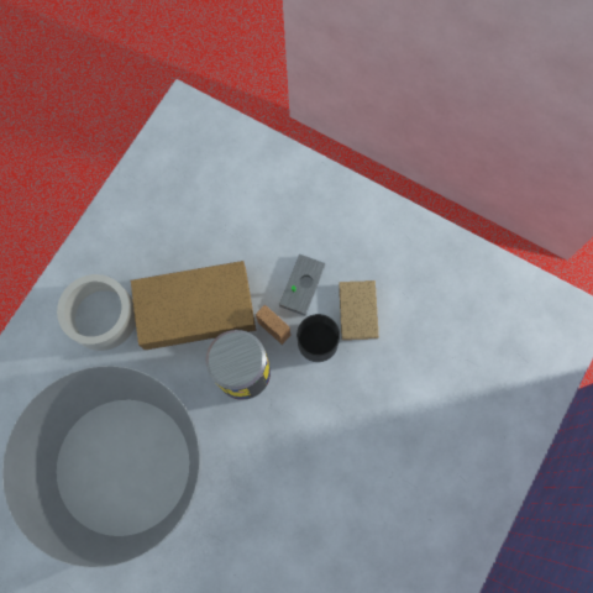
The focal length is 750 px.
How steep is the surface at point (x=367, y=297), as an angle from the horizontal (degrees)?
0°.
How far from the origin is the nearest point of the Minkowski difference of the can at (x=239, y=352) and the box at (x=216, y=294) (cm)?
1.8 cm.
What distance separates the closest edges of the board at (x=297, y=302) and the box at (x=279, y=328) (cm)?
1.9 cm.
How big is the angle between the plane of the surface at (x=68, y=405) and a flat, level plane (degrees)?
69°.
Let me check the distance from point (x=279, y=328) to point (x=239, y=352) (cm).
8.3 cm.
